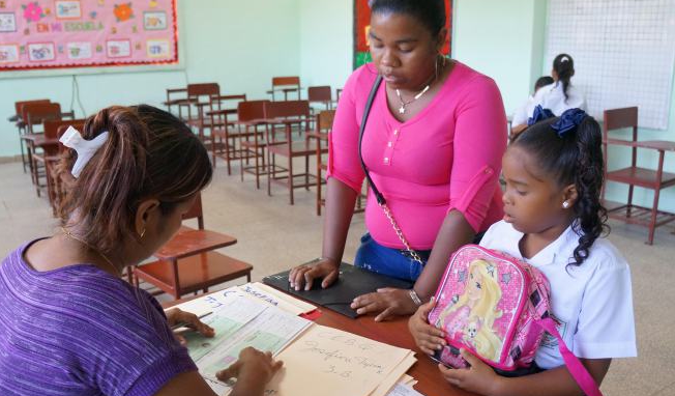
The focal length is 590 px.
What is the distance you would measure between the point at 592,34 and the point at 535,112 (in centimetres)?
435

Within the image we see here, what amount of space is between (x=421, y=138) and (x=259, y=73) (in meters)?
7.90

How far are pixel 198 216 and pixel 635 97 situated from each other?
373 cm

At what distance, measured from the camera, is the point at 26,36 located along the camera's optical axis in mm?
7041

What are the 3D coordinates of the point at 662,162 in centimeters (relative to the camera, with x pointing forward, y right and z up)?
(408, 224, 25)

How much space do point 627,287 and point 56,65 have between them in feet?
25.2

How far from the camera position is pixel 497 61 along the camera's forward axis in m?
5.89

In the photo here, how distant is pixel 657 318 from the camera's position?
306cm

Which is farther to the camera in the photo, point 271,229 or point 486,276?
point 271,229

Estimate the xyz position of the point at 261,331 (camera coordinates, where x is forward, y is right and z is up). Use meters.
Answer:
(1.24, -0.16, -0.28)

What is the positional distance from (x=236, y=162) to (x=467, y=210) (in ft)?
20.0

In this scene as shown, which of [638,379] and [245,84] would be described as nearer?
[638,379]

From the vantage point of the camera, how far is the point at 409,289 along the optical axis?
139 centimetres

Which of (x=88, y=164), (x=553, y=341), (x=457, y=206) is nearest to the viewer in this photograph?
(x=88, y=164)

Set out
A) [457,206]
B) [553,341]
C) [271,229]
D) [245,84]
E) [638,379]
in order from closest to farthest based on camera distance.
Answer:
[553,341], [457,206], [638,379], [271,229], [245,84]

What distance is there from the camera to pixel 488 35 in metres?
5.97

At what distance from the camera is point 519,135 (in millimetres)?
1144

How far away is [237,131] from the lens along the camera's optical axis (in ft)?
22.3

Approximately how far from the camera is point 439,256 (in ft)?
4.42

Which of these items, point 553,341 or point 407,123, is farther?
point 407,123

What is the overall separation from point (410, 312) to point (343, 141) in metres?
0.48

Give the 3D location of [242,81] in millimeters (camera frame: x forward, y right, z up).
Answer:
(8775, -1414, 1740)

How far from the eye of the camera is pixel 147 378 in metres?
0.78
